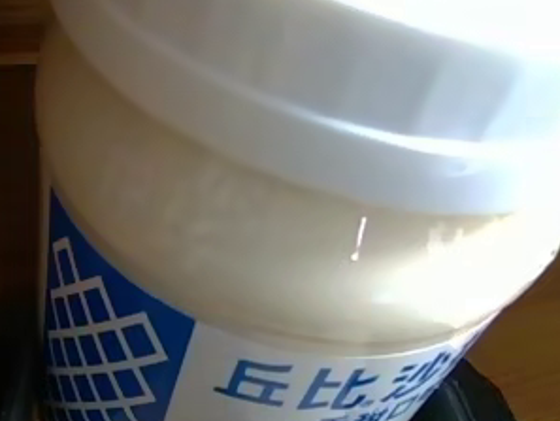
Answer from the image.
From where the picture was taken, the point at (x=334, y=161) is about 55 mm away.
The distance from the camera to the point at (x=355, y=150) is 55 mm.
Relative to the camera, the point at (x=148, y=299) sits at a depth of 65 mm.
The point at (x=16, y=331) appears at a camera distance of 87 mm.
Along the camera's viewing axis, the point at (x=242, y=318) is 63 mm out.
